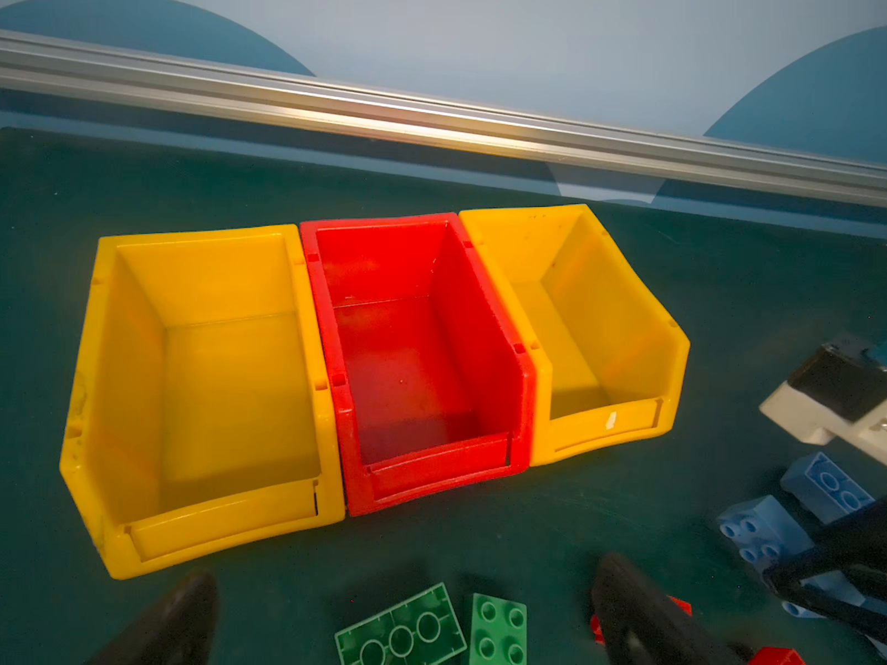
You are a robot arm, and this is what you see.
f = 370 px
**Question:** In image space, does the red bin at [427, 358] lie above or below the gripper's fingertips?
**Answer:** In the photo, the red bin at [427, 358] is above the gripper's fingertips.

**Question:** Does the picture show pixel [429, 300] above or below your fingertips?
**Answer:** In the picture, pixel [429, 300] is above the fingertips.

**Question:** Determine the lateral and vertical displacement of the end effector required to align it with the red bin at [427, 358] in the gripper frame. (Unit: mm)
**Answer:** Shift 24 millimeters right and 49 millimeters down.

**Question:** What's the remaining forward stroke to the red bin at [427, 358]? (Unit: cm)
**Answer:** Around 20.4 centimeters to go.

